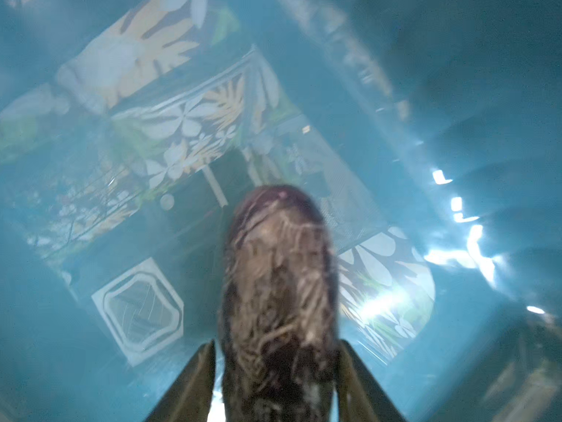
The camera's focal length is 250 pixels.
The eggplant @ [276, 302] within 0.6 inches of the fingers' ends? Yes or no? No.
